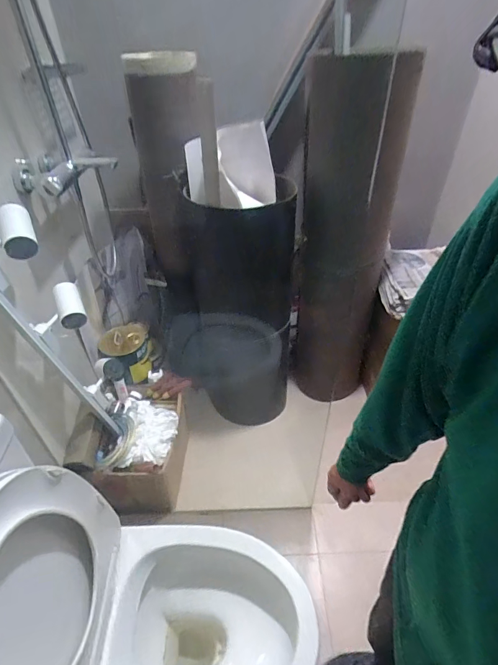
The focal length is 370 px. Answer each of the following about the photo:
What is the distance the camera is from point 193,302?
147.8 cm

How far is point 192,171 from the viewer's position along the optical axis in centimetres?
112.4

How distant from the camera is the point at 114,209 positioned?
1.543m

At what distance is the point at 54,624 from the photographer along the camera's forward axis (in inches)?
22.72

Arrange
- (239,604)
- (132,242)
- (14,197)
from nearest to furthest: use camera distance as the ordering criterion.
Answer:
(239,604) < (14,197) < (132,242)

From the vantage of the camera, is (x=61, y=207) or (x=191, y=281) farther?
(x=191, y=281)

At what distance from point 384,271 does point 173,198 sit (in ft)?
2.612

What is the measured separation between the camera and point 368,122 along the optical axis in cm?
130.9

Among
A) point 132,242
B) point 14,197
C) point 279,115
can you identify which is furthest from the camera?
point 132,242

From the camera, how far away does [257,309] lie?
4.668 ft

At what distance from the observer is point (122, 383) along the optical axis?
55.29 inches

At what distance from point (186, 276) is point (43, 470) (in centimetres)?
88.6

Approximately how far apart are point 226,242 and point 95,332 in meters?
0.660

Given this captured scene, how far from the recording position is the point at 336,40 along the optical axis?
1.070 metres

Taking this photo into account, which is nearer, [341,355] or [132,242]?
[132,242]

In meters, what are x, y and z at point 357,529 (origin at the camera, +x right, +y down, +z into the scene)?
(0.364, 0.659, 1.244)

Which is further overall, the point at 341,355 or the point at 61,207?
the point at 341,355

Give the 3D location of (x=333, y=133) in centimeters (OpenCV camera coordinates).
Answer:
(28.6, -66.9, 125.6)

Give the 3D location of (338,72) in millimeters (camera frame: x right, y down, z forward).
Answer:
(269, -778, 1115)

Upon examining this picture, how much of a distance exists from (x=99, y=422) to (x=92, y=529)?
17.00 inches

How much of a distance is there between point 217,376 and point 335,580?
73.3 cm

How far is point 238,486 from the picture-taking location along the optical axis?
135.1cm

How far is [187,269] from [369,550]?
1.114 metres
